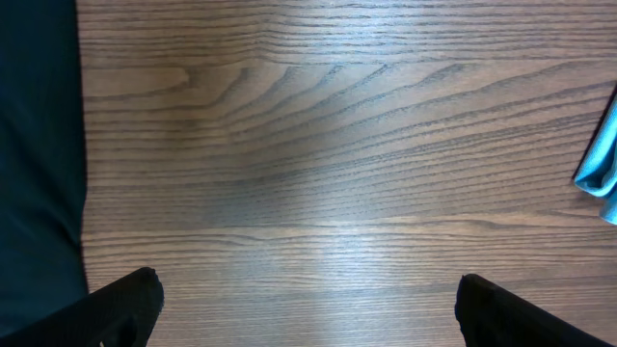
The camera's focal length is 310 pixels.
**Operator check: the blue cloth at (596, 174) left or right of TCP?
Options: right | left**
right

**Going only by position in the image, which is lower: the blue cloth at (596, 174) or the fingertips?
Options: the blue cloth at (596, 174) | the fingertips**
the fingertips

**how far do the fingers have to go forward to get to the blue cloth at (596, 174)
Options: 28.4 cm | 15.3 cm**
15.3 cm

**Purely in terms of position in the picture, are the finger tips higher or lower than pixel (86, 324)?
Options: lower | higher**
higher

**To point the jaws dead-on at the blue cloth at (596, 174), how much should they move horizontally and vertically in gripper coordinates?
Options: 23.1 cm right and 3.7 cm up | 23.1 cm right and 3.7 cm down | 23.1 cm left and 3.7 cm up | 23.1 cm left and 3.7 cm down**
23.1 cm right and 3.7 cm down

